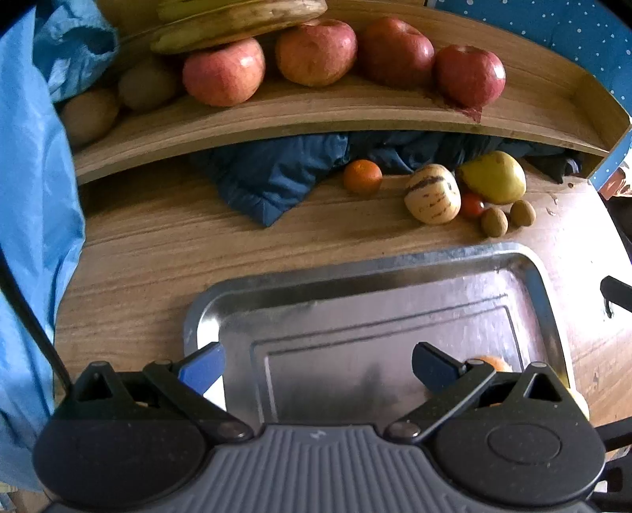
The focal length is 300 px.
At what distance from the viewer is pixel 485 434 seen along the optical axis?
0.052 metres

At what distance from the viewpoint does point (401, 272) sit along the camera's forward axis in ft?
0.678

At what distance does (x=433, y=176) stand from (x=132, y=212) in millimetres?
270

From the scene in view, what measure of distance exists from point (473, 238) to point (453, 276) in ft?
0.163

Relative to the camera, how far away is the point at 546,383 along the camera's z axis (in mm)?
69

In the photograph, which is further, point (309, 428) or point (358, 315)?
point (358, 315)

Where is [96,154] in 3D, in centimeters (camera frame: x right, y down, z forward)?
(-19.1, -10.2, 18.1)

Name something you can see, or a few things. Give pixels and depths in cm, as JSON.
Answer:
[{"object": "striped melon", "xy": [433, 194], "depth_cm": 20.2}]

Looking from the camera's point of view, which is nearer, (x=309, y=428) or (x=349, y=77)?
(x=309, y=428)

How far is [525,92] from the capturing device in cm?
24.3

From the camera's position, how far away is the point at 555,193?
267 mm

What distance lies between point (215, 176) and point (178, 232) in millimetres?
57

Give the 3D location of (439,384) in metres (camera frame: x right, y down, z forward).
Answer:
(0.049, 0.045, 0.105)

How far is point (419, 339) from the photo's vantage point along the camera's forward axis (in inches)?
7.87

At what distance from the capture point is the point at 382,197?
0.818ft

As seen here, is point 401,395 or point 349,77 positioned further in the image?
point 349,77

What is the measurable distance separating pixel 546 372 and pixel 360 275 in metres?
0.142

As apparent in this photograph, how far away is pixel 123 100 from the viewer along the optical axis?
17.6 cm
